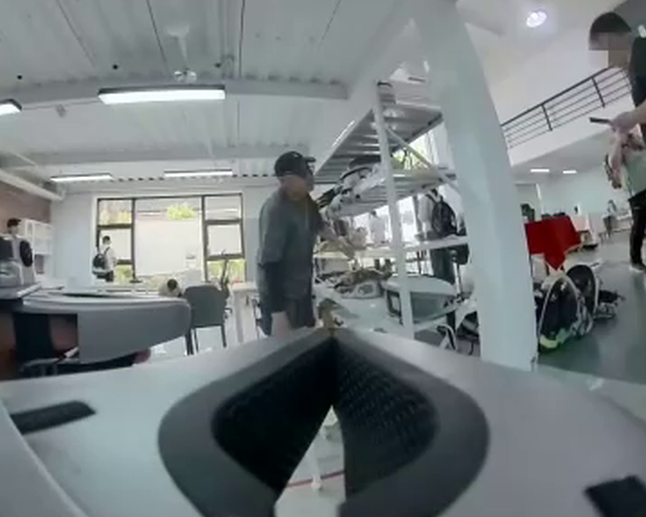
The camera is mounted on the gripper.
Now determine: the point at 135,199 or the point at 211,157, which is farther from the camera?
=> The point at 135,199.
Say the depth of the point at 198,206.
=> The depth is 4.7 meters.
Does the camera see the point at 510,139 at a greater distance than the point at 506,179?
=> Yep
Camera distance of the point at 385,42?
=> Around 1.6 meters.
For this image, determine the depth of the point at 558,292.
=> Somewhere near 1.2 meters.
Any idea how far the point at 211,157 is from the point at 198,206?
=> About 1.3 meters.
